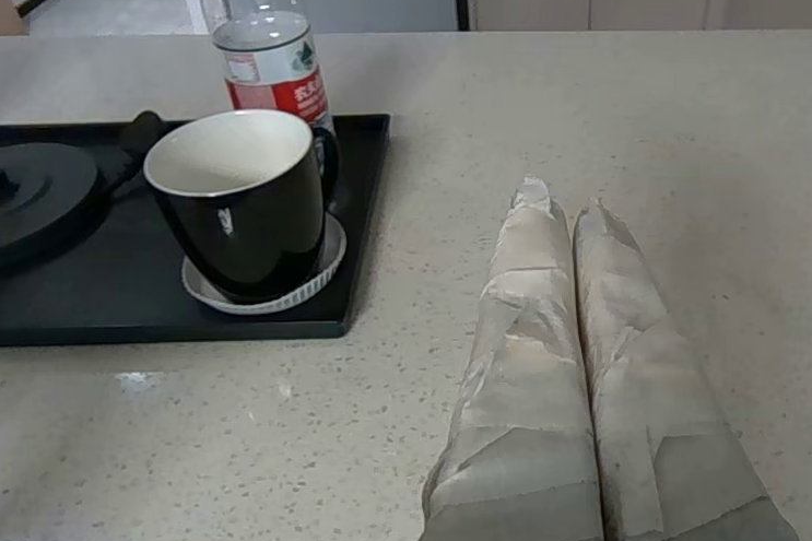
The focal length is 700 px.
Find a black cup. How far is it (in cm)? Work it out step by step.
Position in the image: (266, 248)
Endpoints: (178, 236), (318, 168)
Span in pixels = √((318 - 178)² + (236 - 168)²) = 156 px
Physical span ≈ 8.5 cm
Distance = focal length × physical span / span in pixels = 700 × 8.5 / 156 = 38.1 cm
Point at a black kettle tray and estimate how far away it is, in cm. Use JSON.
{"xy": [95, 294], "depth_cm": 43.7}
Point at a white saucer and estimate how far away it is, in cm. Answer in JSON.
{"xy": [207, 294], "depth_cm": 42.8}
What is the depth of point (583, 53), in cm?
66.7
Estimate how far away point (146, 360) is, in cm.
39.9
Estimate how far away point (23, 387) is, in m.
0.386
